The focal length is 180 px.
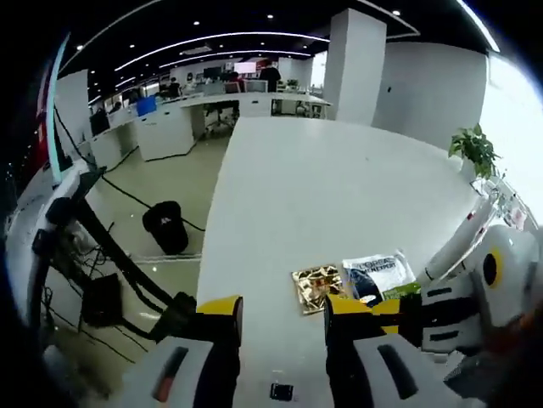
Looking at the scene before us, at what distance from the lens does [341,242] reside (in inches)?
10.70

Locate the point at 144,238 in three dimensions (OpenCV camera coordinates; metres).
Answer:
(-1.094, 0.191, 1.138)

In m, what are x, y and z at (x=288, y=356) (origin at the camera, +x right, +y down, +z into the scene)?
(0.009, 0.154, 0.150)

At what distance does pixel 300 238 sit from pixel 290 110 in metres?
4.75

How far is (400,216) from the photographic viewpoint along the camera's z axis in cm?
32.6

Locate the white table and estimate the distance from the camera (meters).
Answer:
[314,187], 0.383 meters

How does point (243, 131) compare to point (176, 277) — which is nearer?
point (243, 131)

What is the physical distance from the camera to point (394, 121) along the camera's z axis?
2.39 metres

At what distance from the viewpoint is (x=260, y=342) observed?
6.38 inches

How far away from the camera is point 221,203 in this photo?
1.085ft

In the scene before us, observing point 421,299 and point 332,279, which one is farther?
point 332,279

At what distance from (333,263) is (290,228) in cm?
9.0

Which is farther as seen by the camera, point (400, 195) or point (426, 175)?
point (426, 175)

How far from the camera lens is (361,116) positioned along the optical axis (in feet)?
7.60

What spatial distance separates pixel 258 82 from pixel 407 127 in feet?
9.11

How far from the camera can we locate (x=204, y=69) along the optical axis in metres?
3.29

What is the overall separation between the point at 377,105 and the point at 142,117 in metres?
4.03

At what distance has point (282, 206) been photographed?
332mm
